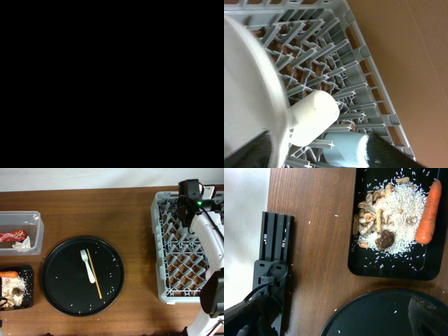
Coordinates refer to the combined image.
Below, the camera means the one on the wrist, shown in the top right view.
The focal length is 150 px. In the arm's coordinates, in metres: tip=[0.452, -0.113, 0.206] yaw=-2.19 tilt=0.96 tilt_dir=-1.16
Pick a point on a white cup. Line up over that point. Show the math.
White cup: pixel (312, 116)
Going straight down, the gripper lands at: (244, 138)
Offset right in the picture ≈ 0.079 m
Offset up in the picture ≈ 0.035 m
Picture right, in the arm's axes = (cos(yaw), sin(yaw)) = (cos(-2.19), sin(-2.19)) = (-0.580, -0.814)
Picture up, in the arm's axes = (-sin(yaw), cos(yaw)) = (0.814, -0.580)
Move = offset right · picture right + offset up · picture up = 0.079 · (-0.580, -0.814) + 0.035 · (0.814, -0.580) = (-0.017, -0.085) m
Goal = tip + move = (0.452, -0.113) + (-0.017, -0.085) = (0.435, -0.198) m
Length of the move = √((-0.017)² + (-0.085)²) = 0.087 m
Lined up already (within 0.02 m)? 0.087 ≥ 0.02, so no
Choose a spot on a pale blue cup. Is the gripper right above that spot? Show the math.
Pale blue cup: pixel (345, 147)
Going straight down, the gripper lands at: (244, 138)
Offset right in the picture ≈ 0.163 m
Offset up in the picture ≈ -0.013 m
Picture right, in the arm's axes = (cos(yaw), sin(yaw)) = (cos(-2.19), sin(-2.19)) = (-0.580, -0.814)
Picture up, in the arm's axes = (-sin(yaw), cos(yaw)) = (0.814, -0.580)
Move = offset right · picture right + offset up · picture up = 0.163 · (-0.580, -0.814) + (-0.013) · (0.814, -0.580) = (-0.105, -0.125) m
Goal = tip + move = (0.452, -0.113) + (-0.105, -0.125) = (0.347, -0.238) m
Length of the move = √((-0.105)² + (-0.125)²) = 0.163 m
Lined up (within 0.02 m)? 0.163 ≥ 0.02, so no
